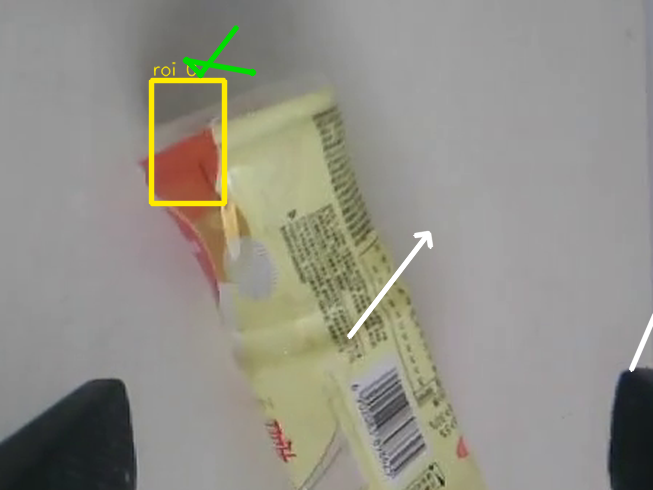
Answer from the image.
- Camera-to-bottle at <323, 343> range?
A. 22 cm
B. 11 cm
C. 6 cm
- A
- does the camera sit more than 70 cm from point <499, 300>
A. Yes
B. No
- B
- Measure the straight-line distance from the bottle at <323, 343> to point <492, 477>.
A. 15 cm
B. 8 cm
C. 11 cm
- A
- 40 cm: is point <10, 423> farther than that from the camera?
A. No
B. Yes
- A
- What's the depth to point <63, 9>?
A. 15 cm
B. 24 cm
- B
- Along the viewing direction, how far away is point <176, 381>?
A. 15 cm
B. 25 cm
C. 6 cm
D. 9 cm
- B
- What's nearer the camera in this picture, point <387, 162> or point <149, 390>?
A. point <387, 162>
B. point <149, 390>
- B
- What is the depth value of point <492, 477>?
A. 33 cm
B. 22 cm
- A
